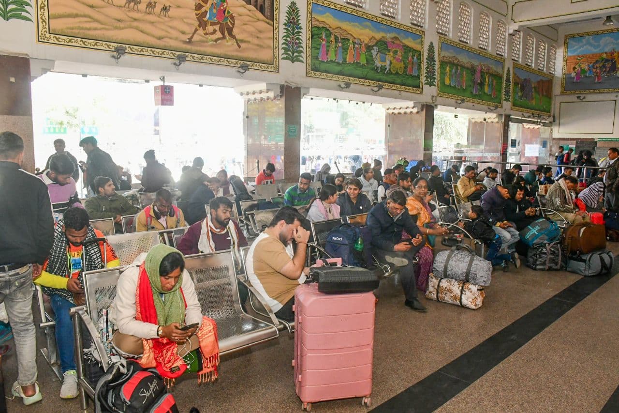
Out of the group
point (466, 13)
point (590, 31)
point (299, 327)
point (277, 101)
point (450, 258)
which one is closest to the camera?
point (299, 327)

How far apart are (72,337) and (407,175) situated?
20.1 feet

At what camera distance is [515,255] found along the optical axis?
7.51 metres

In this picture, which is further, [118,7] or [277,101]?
[277,101]

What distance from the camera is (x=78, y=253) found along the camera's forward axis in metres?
3.72

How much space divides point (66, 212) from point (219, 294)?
1359 mm

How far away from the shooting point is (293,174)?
1289cm

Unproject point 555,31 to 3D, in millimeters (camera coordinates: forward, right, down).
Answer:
(25875, 13408, -9526)

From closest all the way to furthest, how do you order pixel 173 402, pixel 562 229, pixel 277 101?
pixel 173 402
pixel 562 229
pixel 277 101

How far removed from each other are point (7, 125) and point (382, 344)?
6.97 metres

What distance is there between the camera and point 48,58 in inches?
320

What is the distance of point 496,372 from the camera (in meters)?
4.03

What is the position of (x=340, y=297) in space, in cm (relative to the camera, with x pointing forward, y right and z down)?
(326, 21, 62)

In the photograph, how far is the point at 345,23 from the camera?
13375mm

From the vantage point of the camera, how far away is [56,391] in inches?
142

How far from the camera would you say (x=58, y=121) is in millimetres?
9906

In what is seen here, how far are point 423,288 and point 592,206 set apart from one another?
680cm

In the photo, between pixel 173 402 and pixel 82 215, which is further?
pixel 82 215

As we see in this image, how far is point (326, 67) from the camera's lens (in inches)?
515

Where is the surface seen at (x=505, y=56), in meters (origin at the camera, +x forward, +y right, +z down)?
(21.50, 8.84, -6.78)

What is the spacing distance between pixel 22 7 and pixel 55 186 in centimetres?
385

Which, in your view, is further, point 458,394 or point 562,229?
point 562,229

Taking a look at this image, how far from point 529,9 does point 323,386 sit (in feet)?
72.0
